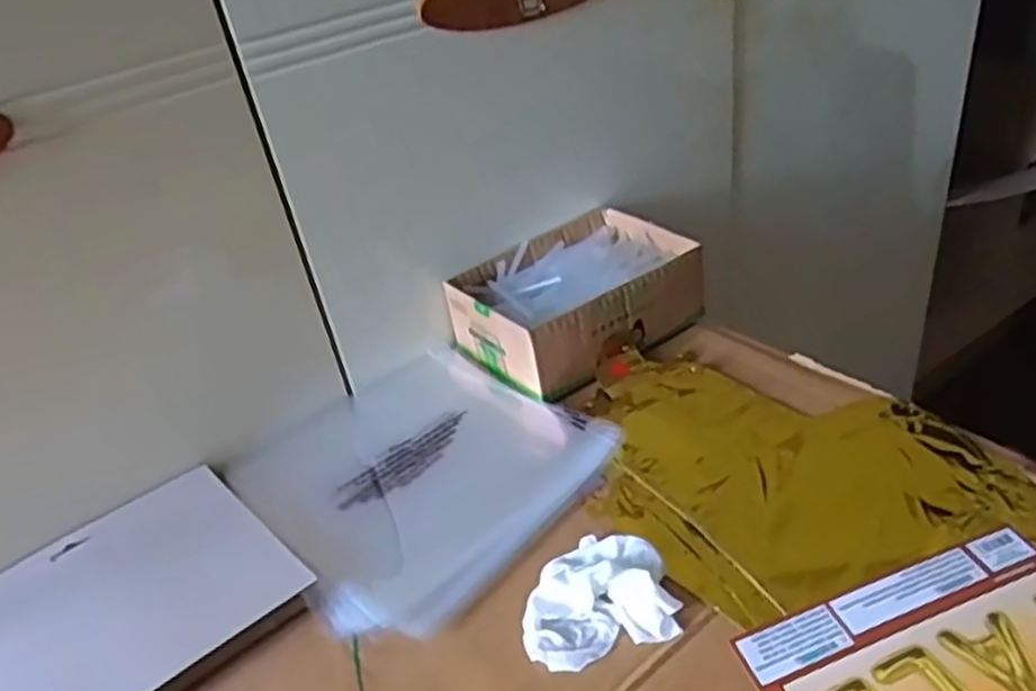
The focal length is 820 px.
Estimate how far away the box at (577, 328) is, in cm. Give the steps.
Opposite edges: (470, 356), (697, 243)
Physical span ~ 21.5 cm
Span in the image = sqrt((697 - 470)**2 + (356 - 243)**2) = 254 px
Depth = focal length * physical span / span in the image = 820 * 21.5 / 254 = 69.4 cm
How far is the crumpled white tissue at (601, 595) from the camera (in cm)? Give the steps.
Opposite edges: (525, 605), (683, 605)
Physical span ~ 9.1 cm
Span in the image = 683 - 525 = 158 px
Depth = focal length * physical span / span in the image = 820 * 9.1 / 158 = 47.2 cm
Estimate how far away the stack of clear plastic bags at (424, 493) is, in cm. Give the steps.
Opposite edges: (328, 621), (613, 422)
Physical span ~ 24.7 cm
Span in the image = sqrt((613 - 328)**2 + (621 - 422)**2) = 348 px
Depth = focal length * physical span / span in the image = 820 * 24.7 / 348 = 58.2 cm
